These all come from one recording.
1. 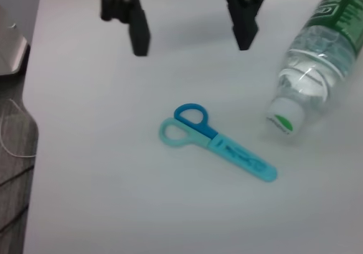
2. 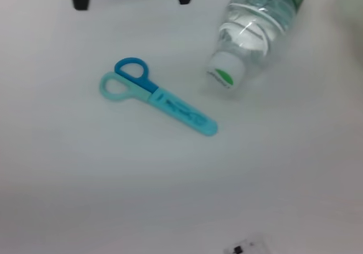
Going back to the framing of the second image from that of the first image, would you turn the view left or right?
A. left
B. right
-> B. right
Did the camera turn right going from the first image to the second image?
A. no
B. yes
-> B. yes
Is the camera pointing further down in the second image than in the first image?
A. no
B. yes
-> B. yes
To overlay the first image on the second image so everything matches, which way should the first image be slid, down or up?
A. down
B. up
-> B. up
